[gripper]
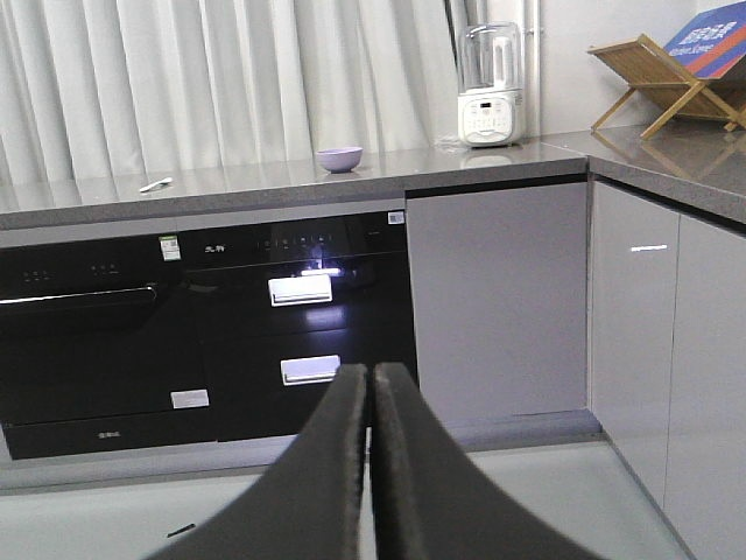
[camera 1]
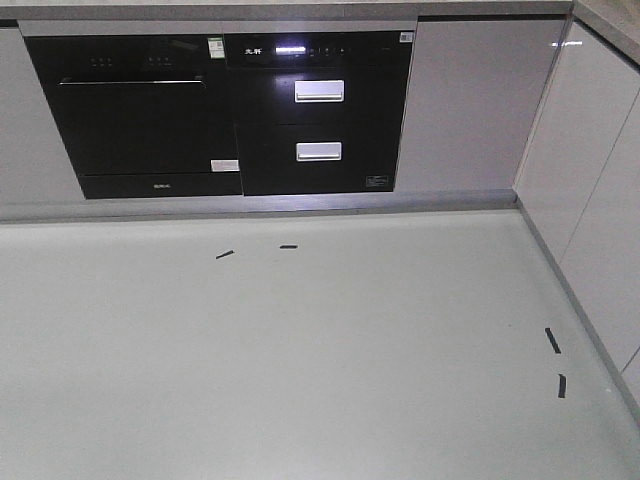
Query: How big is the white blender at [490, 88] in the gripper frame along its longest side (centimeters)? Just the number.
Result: 35
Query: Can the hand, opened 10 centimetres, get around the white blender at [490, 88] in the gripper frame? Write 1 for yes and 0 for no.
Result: 0
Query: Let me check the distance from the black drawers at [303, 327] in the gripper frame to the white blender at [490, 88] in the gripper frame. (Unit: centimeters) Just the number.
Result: 89
